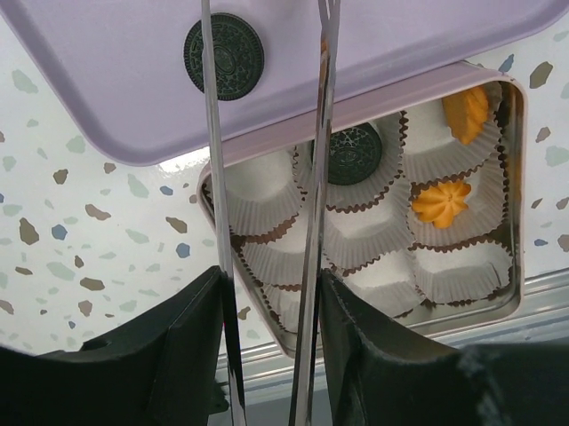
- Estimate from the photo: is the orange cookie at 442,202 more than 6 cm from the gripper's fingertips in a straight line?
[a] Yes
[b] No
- a
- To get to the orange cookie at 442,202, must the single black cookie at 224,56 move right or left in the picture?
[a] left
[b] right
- b
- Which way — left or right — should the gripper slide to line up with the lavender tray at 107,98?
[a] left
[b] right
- a
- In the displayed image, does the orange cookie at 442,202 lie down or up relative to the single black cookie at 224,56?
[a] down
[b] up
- a
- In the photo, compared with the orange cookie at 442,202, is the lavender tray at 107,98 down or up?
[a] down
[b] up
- b
